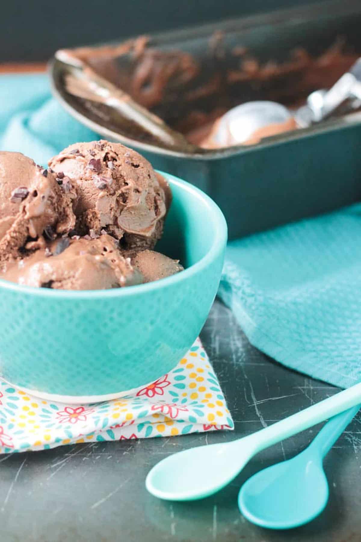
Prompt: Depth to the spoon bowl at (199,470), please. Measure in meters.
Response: 0.360 meters

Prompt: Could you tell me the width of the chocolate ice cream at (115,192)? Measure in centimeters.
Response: 5.4 centimeters

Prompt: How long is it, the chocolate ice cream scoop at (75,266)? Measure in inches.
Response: 2.0 inches

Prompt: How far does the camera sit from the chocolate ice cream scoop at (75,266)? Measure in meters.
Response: 0.368 meters

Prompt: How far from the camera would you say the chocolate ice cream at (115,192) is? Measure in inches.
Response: 16.0 inches

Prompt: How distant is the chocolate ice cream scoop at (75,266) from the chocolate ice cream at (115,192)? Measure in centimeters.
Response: 5.0 centimeters

